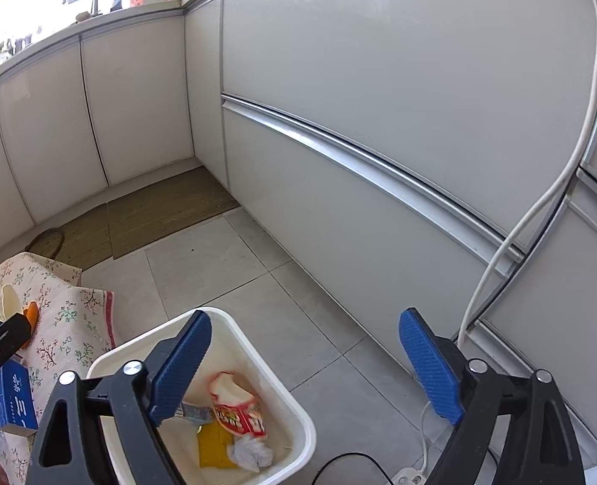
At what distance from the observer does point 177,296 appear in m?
0.627

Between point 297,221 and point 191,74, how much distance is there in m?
0.718

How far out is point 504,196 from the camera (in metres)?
0.192

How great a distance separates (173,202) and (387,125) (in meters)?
0.871

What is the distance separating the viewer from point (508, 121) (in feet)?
0.521

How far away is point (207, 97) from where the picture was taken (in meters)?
0.692

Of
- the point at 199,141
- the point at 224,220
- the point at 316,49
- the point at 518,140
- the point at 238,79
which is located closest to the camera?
the point at 518,140

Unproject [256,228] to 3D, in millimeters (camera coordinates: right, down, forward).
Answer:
(-136, -47, 839)

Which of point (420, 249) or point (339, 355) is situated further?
point (339, 355)

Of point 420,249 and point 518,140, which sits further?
point 420,249

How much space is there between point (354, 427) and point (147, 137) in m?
1.143

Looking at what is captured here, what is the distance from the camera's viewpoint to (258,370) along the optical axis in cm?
26.9

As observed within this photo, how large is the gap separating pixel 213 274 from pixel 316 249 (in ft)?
1.071

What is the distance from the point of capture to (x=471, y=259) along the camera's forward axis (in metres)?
0.247

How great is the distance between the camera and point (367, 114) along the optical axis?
293mm

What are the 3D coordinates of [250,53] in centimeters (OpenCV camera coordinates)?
(-10.0, -38.7, 43.0)

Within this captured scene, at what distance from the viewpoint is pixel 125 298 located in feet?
1.980

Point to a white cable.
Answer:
(510,239)
